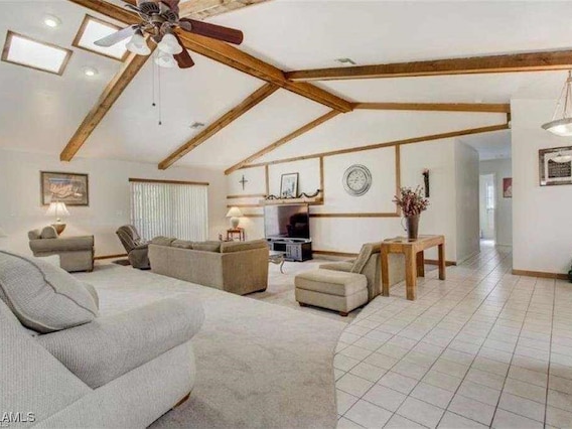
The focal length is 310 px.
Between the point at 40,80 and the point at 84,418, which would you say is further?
the point at 40,80

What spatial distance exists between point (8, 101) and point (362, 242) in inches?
274

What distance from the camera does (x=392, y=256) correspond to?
13.7 feet

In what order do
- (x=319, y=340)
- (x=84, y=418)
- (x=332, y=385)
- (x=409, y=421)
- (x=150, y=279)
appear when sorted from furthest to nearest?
(x=150, y=279) → (x=319, y=340) → (x=332, y=385) → (x=409, y=421) → (x=84, y=418)

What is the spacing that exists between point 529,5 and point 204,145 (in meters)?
6.75

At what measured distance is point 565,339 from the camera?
8.56ft

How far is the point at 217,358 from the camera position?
2461mm

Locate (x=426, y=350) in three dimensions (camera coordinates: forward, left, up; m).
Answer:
(2.49, -1.11, -1.08)

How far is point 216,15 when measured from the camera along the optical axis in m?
3.10

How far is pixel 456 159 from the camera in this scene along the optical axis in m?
5.97

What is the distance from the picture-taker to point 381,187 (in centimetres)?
690

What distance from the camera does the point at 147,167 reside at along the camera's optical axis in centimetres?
836

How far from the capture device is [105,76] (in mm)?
4790

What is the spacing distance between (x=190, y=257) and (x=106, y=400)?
142 inches

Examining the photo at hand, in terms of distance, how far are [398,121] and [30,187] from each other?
770 cm

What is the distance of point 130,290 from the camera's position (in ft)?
15.1

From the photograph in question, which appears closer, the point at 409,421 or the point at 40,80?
the point at 409,421

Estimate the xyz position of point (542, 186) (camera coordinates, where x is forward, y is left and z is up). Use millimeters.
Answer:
(4738, -3870, 419)

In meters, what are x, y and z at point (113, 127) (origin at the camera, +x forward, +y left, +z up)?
(6.22, 3.41, 1.72)

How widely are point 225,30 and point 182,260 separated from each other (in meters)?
3.45

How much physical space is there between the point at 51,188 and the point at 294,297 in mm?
6083

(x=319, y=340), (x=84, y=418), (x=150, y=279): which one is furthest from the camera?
(x=150, y=279)

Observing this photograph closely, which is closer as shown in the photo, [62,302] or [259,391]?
[62,302]
